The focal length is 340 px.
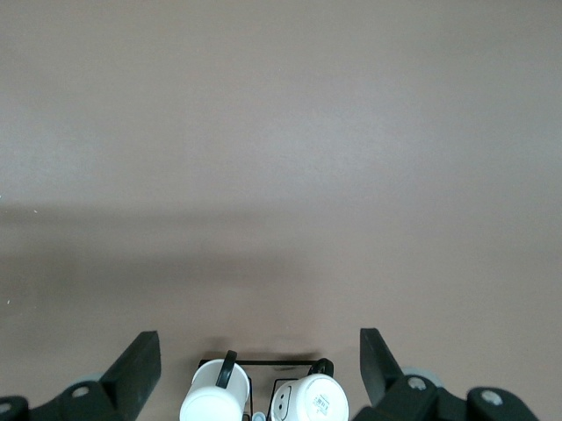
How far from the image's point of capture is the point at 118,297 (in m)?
0.60

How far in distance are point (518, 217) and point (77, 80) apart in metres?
0.80

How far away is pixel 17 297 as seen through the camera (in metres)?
0.60

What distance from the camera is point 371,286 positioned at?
61.0 centimetres

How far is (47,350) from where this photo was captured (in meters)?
0.61

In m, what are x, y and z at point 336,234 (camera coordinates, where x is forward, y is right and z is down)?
(0.598, 0.094, 0.040)

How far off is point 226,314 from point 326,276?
7.58 inches

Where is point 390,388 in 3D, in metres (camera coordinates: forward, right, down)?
(0.107, 0.034, 0.056)

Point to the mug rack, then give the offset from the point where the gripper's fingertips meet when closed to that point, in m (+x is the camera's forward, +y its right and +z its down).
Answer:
(272, 362), offset (0.458, -0.009, 0.218)

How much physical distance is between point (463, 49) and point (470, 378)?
593mm

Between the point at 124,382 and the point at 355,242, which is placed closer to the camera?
the point at 124,382

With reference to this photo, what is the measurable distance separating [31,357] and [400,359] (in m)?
0.68

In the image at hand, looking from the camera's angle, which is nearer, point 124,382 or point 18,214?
point 124,382

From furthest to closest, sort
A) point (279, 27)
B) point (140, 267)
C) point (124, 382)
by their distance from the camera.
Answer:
point (140, 267), point (279, 27), point (124, 382)

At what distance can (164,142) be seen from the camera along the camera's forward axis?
57.5cm

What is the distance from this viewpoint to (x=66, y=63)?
557mm

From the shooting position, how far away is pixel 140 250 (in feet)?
1.95

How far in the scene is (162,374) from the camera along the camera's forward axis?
2.041ft
